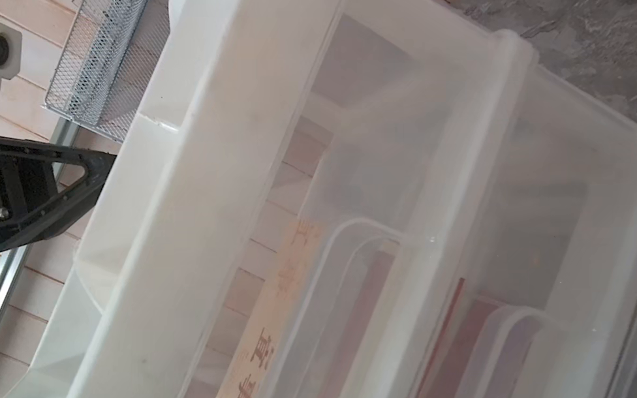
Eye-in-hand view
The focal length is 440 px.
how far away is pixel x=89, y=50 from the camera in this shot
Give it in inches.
23.5 in
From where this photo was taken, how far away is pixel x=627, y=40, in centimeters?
32.4 cm
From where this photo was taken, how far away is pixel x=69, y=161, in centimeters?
25.5 cm
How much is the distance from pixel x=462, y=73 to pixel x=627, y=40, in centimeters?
25.7 cm
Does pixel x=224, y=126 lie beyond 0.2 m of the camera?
no
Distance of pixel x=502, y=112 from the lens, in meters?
0.124 m
